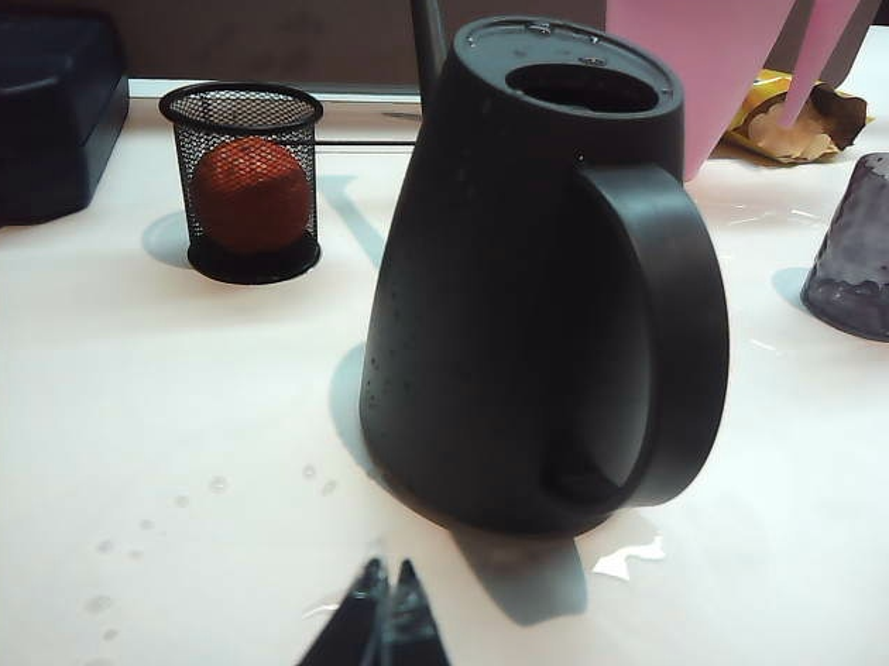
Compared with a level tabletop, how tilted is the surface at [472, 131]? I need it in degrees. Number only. 75
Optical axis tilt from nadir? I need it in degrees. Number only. 54
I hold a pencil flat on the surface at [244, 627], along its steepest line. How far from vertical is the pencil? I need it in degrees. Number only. 90
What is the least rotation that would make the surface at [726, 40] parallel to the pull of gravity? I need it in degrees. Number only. 8
